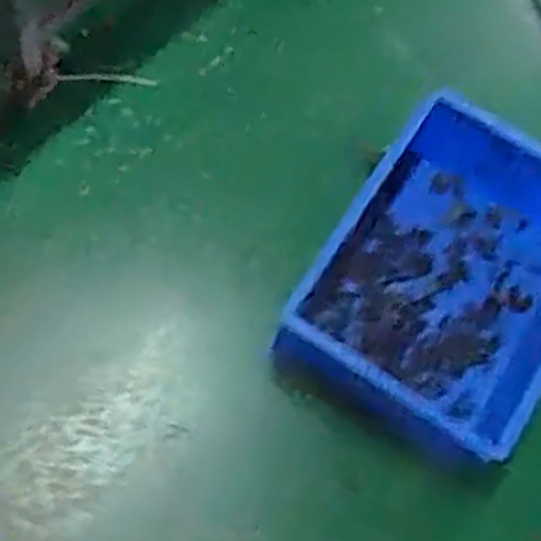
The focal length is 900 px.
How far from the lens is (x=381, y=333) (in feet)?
4.832

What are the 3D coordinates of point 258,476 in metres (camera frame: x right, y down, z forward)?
(-0.022, 0.315, 1.399)

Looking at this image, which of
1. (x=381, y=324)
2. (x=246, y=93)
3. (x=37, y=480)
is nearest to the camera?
(x=37, y=480)

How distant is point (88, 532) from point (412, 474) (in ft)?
1.674

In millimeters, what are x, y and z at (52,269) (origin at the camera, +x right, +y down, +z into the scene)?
(-363, -2, 1460)

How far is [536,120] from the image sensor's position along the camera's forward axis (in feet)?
5.714

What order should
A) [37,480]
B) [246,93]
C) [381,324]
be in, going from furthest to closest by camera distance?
[246,93]
[381,324]
[37,480]

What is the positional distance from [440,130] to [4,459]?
0.905 meters

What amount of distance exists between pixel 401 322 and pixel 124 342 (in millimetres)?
449

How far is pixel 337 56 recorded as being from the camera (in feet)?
5.647

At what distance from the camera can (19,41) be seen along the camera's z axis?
1498mm

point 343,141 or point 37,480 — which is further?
point 343,141

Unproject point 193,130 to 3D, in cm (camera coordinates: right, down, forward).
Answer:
(-13.8, -25.0, 158.2)

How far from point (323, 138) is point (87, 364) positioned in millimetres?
602

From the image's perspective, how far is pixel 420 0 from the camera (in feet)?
5.964

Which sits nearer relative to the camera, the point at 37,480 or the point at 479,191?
the point at 37,480

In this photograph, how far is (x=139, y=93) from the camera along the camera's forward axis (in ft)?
5.055

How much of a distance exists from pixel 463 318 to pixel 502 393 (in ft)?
0.438

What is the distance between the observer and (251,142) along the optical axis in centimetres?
162.5

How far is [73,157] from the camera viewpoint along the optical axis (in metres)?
1.506

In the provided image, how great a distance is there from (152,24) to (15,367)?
66.4 centimetres

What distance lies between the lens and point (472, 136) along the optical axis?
5.135ft
